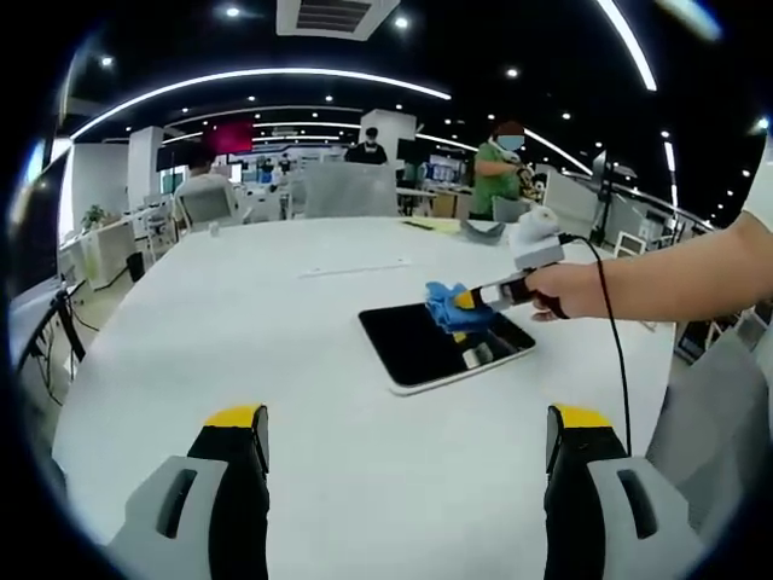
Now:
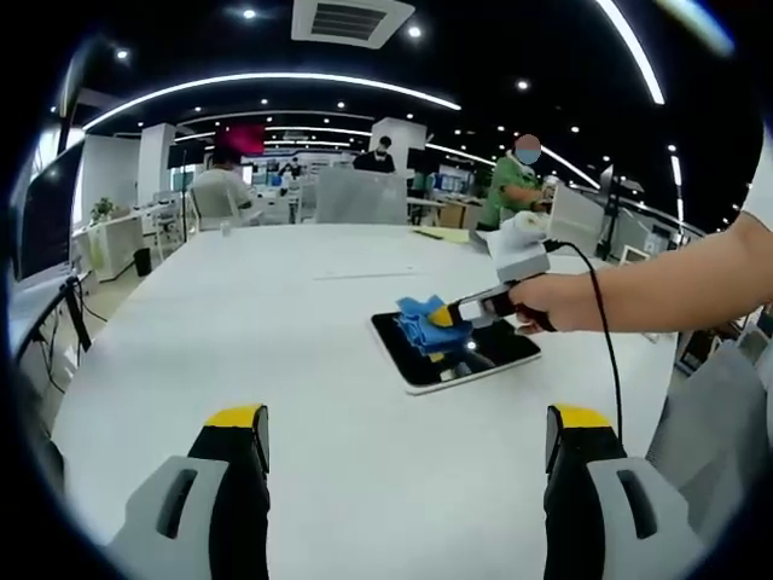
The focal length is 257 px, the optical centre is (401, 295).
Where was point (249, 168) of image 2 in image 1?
[238, 166]
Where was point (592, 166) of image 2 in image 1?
[584, 152]
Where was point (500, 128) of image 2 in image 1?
[491, 117]
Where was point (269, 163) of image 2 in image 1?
[259, 160]
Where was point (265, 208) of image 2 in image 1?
[255, 205]
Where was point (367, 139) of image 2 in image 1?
[357, 131]
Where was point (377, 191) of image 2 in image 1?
[367, 183]
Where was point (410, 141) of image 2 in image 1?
[399, 132]
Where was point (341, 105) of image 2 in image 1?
[329, 99]
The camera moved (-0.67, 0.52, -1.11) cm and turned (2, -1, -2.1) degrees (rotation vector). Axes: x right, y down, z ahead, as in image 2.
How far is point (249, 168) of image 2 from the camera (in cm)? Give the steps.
Match in image 1: (238, 166)
Lens distortion: too large to triangulate
Depth by eye ~ 226.1 cm
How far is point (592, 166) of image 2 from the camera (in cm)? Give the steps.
Match in image 1: (584, 152)
Lens distortion: too large to triangulate
Depth by eye ~ 426.0 cm
